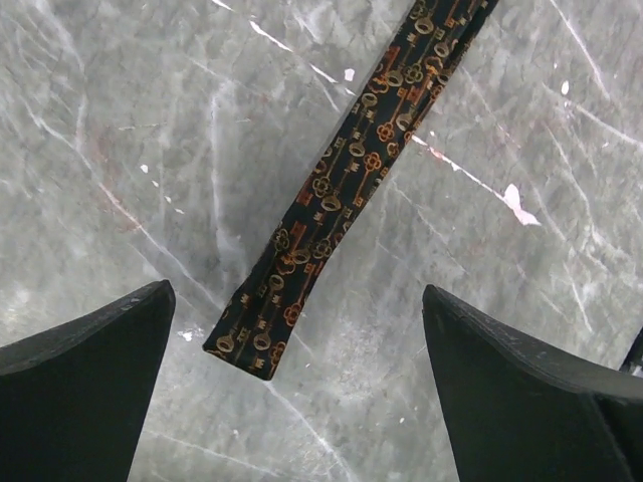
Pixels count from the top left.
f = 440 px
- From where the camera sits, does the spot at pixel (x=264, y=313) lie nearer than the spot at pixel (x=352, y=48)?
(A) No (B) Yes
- (B) Yes
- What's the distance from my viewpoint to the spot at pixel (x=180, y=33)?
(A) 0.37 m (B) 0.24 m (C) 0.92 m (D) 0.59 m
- (B) 0.24 m
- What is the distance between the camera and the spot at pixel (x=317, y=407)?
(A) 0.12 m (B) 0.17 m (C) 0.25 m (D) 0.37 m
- (C) 0.25 m
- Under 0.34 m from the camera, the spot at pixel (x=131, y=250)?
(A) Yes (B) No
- (A) Yes
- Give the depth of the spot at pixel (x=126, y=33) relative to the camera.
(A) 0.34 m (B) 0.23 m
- (B) 0.23 m
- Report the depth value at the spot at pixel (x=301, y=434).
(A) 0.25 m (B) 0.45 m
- (A) 0.25 m
